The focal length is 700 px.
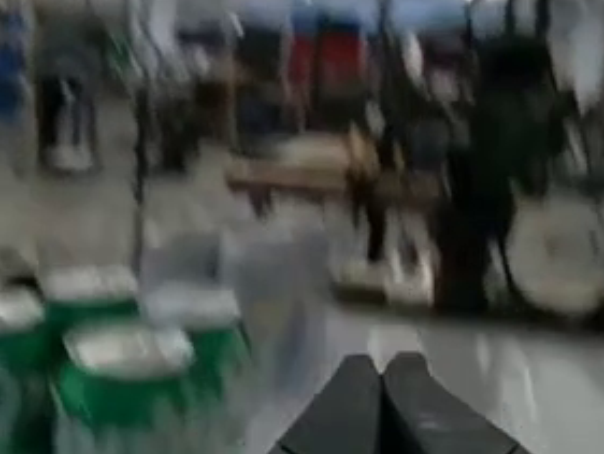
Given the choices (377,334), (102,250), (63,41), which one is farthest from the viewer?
(63,41)

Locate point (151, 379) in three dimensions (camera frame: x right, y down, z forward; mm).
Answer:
(-64, 65, 295)

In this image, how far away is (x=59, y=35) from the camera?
15.451 feet

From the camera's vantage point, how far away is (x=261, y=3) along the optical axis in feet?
14.006

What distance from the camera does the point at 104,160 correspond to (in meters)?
4.889

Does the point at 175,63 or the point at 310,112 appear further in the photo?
the point at 175,63

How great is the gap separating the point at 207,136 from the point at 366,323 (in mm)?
3940

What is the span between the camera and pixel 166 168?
465.3 centimetres

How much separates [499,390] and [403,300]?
0.210 meters

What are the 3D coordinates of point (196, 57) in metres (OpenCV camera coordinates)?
(-0.664, -1.069, 4.501)

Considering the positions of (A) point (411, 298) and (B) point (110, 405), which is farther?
(A) point (411, 298)

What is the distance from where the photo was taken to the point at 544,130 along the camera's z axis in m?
0.549

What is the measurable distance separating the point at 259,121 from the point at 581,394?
392.2 centimetres

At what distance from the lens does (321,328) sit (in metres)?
0.610

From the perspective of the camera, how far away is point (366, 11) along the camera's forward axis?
3969mm

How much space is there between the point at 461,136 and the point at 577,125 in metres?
0.094

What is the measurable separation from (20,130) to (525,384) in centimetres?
476.2

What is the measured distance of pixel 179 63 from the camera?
454.6 centimetres

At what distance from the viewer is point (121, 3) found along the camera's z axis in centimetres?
471.7

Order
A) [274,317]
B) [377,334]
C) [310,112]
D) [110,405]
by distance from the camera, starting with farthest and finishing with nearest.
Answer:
[310,112], [377,334], [274,317], [110,405]

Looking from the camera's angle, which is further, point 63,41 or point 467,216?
point 63,41

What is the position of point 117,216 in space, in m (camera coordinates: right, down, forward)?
(-1.279, -0.070, 4.880)

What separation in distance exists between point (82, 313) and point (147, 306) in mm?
37
